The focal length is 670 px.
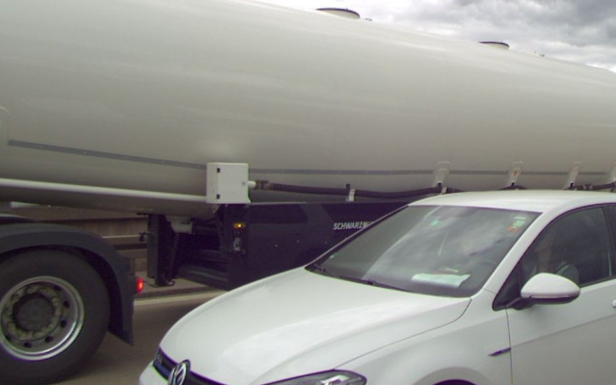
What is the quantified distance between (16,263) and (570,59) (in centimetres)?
794

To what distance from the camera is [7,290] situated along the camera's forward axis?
5090 mm

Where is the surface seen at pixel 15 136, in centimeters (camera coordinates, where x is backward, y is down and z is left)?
(-546, -42, 219)

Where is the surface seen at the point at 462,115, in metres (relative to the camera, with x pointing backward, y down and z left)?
(-7.62, -0.86, -1.80)

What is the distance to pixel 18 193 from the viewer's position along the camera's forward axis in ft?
19.2

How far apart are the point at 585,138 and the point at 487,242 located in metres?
5.04

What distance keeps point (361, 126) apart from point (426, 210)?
234cm

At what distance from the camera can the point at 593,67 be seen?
980 centimetres

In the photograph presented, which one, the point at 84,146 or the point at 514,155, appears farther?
the point at 514,155

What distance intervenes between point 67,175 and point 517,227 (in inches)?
146

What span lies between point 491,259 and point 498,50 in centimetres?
454

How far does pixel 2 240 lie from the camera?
579 cm

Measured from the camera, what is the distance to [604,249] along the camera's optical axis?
4047mm

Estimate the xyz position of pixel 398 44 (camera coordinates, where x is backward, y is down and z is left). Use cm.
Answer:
(-740, -160, -103)

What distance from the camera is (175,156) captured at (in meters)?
6.09

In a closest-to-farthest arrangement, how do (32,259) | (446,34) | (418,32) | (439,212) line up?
(439,212) → (32,259) → (418,32) → (446,34)

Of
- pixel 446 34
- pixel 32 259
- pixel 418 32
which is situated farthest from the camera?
pixel 446 34

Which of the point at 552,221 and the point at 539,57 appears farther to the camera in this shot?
the point at 539,57

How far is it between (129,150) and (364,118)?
92.1 inches

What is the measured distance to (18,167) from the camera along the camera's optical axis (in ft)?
18.7

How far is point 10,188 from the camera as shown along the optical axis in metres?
5.95

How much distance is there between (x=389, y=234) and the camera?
4.57 m

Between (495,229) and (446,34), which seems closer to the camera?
(495,229)
